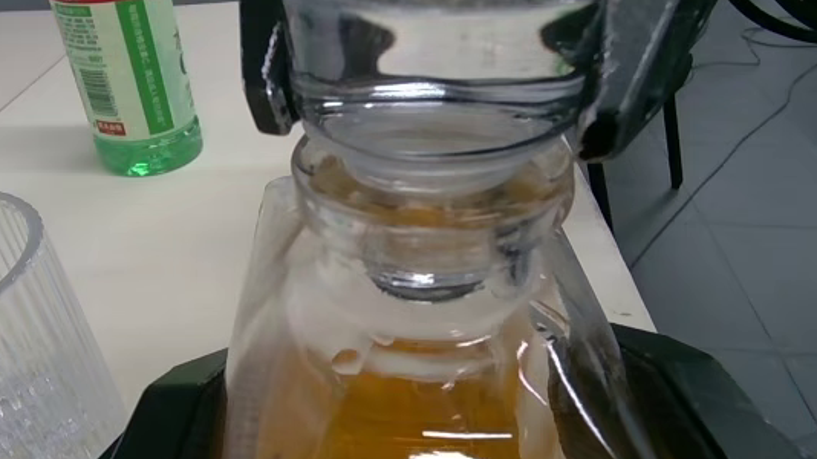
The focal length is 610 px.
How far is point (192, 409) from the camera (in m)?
0.071
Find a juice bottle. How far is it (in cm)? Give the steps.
Location: (123, 63)
Edge pixels: (68, 58), (179, 35)
Size in pixels = √((179 - 68)² + (58 - 35)²) = 113 px
True size ≈ 6.1 cm
Depth = focal length · true size / size in pixels = 610 · 6.1 / 113 = 32.9 cm
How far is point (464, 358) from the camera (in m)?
0.075
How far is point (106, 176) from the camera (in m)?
0.373
